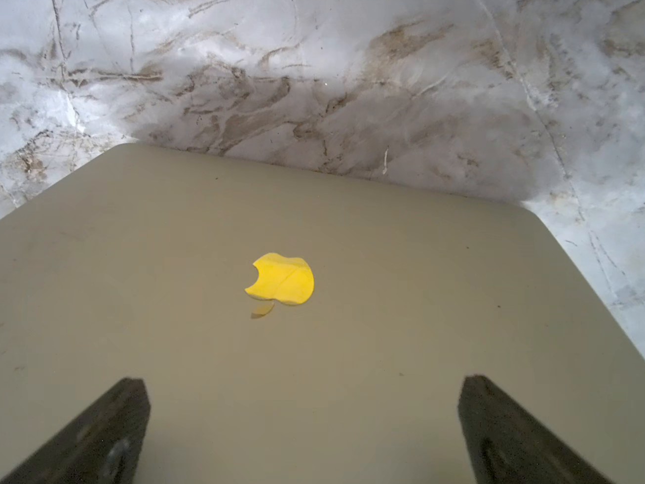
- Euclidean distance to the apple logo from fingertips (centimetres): 5.6
